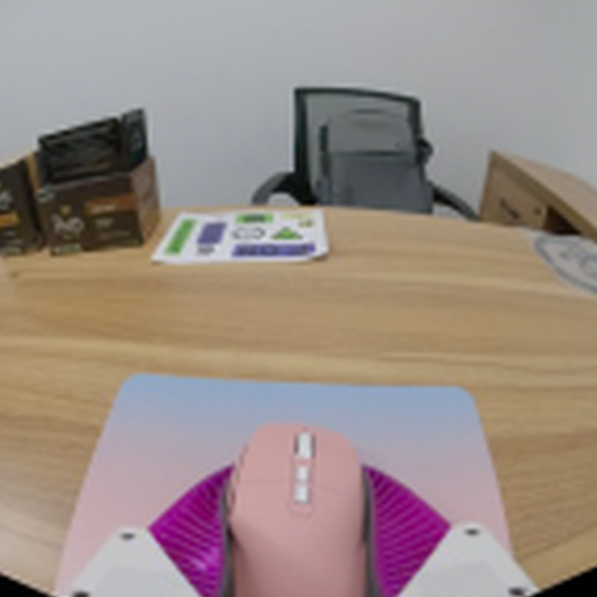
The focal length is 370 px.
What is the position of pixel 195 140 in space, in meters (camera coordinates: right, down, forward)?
(-0.451, -0.713, 1.493)

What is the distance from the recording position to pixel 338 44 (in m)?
1.25

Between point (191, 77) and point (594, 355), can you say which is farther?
point (191, 77)

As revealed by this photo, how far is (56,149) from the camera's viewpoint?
357 mm

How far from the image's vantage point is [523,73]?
1.21 m

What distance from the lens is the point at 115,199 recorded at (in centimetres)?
39.7

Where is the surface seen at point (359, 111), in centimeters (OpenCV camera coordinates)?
(20.0, -61.6, 108.3)

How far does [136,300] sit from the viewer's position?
0.34m

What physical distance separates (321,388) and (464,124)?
1614mm

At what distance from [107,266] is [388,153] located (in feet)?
2.88

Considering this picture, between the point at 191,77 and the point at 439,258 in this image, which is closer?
the point at 439,258

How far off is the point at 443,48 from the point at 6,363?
5.733 feet

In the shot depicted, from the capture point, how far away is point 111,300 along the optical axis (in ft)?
1.13

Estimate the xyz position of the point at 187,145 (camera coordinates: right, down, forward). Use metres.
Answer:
(-0.492, -0.700, 1.502)

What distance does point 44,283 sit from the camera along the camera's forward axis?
374 mm

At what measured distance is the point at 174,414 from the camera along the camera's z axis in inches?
9.15

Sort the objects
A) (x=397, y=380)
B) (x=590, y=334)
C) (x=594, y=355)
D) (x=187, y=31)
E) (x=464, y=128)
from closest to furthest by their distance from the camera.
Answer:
(x=397, y=380)
(x=594, y=355)
(x=590, y=334)
(x=187, y=31)
(x=464, y=128)

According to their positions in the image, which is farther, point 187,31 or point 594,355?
point 187,31

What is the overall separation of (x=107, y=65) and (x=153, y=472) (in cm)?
176.9

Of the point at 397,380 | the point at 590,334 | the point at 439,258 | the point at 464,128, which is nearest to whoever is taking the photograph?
the point at 397,380

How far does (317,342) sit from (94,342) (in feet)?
0.65

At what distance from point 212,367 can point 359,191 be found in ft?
2.81

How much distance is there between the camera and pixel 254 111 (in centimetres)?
142.6
